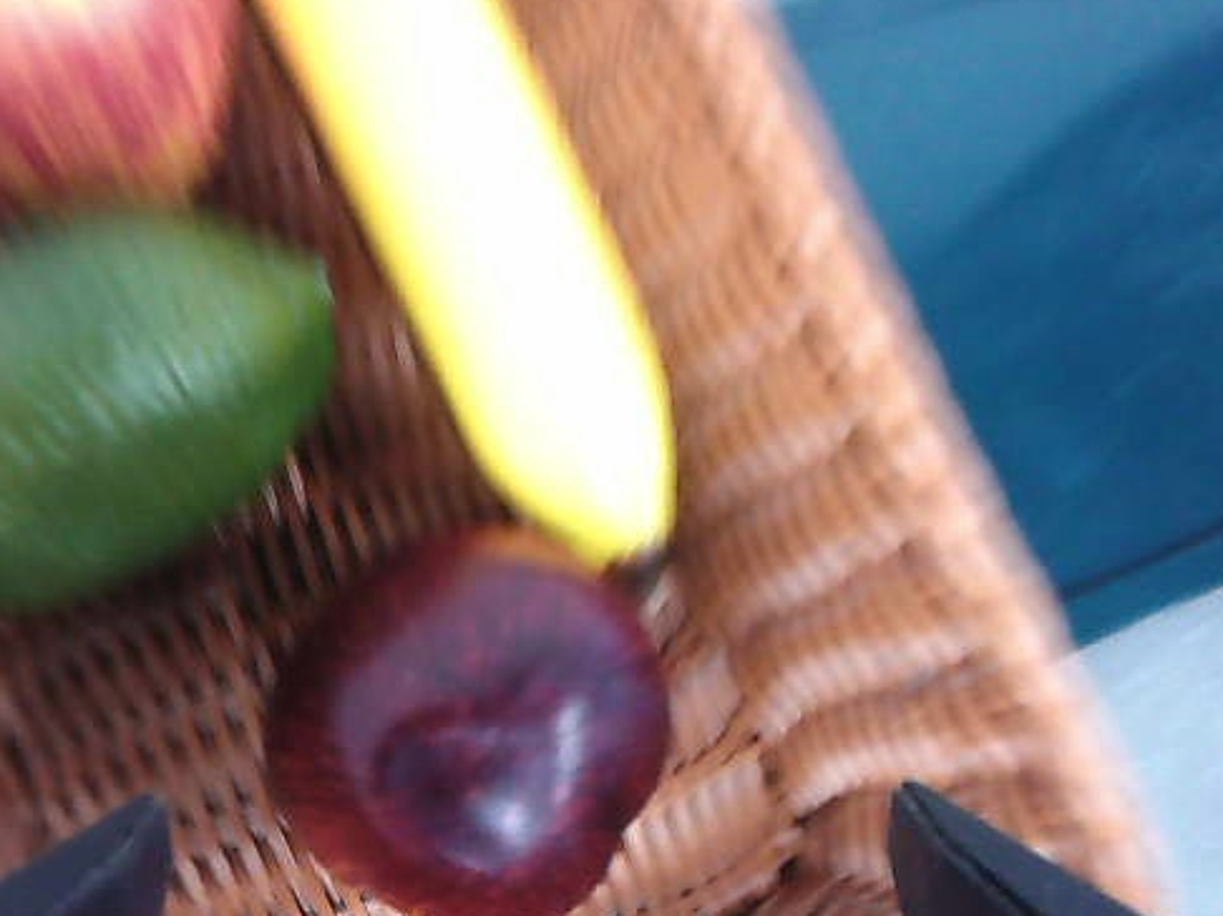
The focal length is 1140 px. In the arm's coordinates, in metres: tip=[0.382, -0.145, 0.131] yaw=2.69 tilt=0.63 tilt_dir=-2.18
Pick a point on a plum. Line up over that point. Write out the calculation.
Plum: at (471, 731)
Spot straight below the gripper: (514, 829)
Offset right in the image ≈ -0.006 m
Offset up in the image ≈ 0.014 m
Image right, in the arm's axes = (cos(yaw), sin(yaw)) = (cos(2.69), sin(2.69)) = (-0.900, 0.436)
Image up, in the arm's axes = (-sin(yaw), cos(yaw)) = (-0.436, -0.900)
Move = offset right · image right + offset up · image up = -0.006 · (-0.900, 0.436) + 0.014 · (-0.436, -0.900) = (-0.001, -0.015) m
Target = tip + move = (0.382, -0.145) + (-0.001, -0.015) = (0.381, -0.160) m
Length of the move = √((-0.001)² + (-0.015)²) = 0.015 m
Lined up before the move (within 0.02 m)? 0.015 < 0.02, so yes
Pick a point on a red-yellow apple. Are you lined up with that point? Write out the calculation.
Red-yellow apple: at (16, 46)
Spot straight below the gripper: (514, 829)
Offset right in the image ≈ -0.073 m
Offset up in the image ≈ 0.112 m
Image right, in the arm's axes = (cos(yaw), sin(yaw)) = (cos(2.69), sin(2.69)) = (-0.900, 0.436)
Image up, in the arm's axes = (-sin(yaw), cos(yaw)) = (-0.436, -0.900)
Move = offset right · image right + offset up · image up = -0.073 · (-0.900, 0.436) + 0.112 · (-0.436, -0.900) = (0.017, -0.133) m
Target = tip + move = (0.382, -0.145) + (0.017, -0.133) = (0.399, -0.278) m
Length of the move = √(0.017² + (-0.133)²) = 0.134 m
Lined up (within 0.02 m)? 0.134 ≥ 0.02, so no
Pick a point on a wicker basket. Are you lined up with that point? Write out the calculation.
Wicker basket: at (819, 575)
Spot straight below the gripper: (514, 829)
Offset right in the image ≈ 0.056 m
Offset up in the image ≈ 0.044 m
Image right, in the arm's axes = (cos(yaw), sin(yaw)) = (cos(2.69), sin(2.69)) = (-0.900, 0.436)
Image up, in the arm's axes = (-sin(yaw), cos(yaw)) = (-0.436, -0.900)
Move = offset right · image right + offset up · image up = 0.056 · (-0.900, 0.436) + 0.044 · (-0.436, -0.900) = (-0.070, -0.015) m
Target = tip + move = (0.382, -0.145) + (-0.070, -0.015) = (0.312, -0.160) m
Length of the move = √((-0.070)² + (-0.015)²) = 0.072 m
Lined up (within 0.02 m)? 0.072 ≥ 0.02, so no
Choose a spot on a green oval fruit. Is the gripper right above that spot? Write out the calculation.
Green oval fruit: at (66, 406)
Spot straight below the gripper: (514, 829)
Offset right in the image ≈ -0.065 m
Offset up in the image ≈ 0.061 m
Image right, in the arm's axes = (cos(yaw), sin(yaw)) = (cos(2.69), sin(2.69)) = (-0.900, 0.436)
Image up, in the arm's axes = (-sin(yaw), cos(yaw)) = (-0.436, -0.900)
Move = offset right · image right + offset up · image up = -0.065 · (-0.900, 0.436) + 0.061 · (-0.436, -0.900) = (0.032, -0.083) m
Target = tip + move = (0.382, -0.145) + (0.032, -0.083) = (0.414, -0.228) m
Length of the move = √(0.032² + (-0.083)²) = 0.089 m
Lined up (within 0.02 m)? 0.089 ≥ 0.02, so no
